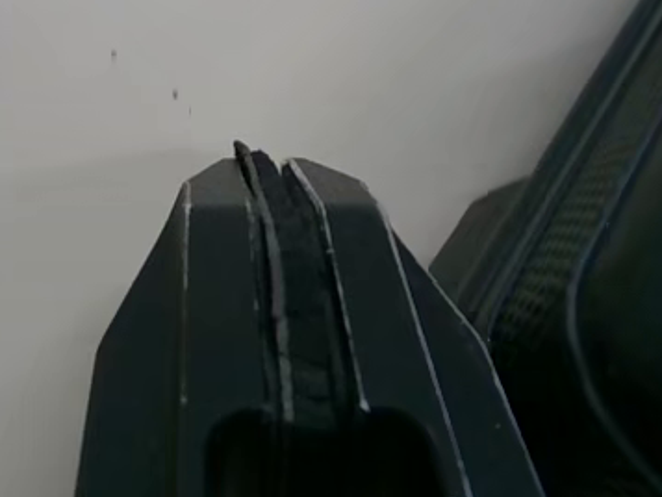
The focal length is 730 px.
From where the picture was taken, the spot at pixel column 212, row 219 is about 6.7 cm away.
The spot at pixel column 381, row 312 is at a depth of 6.3 cm.
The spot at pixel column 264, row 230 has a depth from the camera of 6.7 cm.
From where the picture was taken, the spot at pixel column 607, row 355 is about 6.8 cm away.
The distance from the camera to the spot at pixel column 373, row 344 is 6.1 cm.
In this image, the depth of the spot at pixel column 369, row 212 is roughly 7.1 cm.
